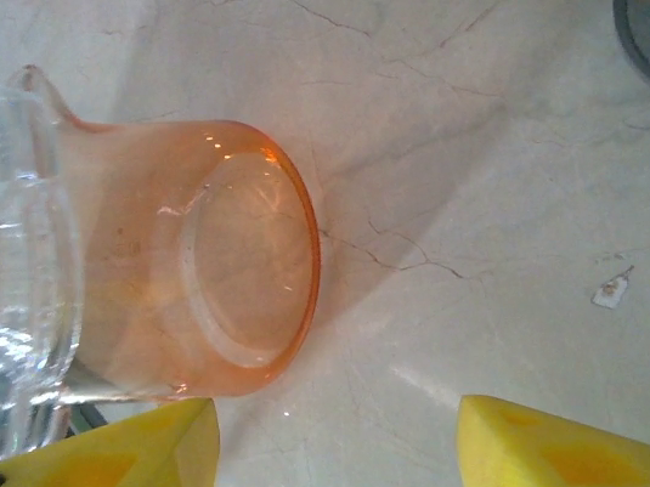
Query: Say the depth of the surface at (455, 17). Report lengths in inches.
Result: 5.4 in
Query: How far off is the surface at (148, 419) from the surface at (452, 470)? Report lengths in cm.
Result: 9.4 cm
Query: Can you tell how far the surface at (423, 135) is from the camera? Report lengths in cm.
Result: 14.3 cm
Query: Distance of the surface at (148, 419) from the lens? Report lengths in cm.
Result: 8.1 cm
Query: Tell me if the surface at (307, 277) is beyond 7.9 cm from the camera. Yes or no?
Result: yes
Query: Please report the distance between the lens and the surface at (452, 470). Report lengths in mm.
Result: 136 mm
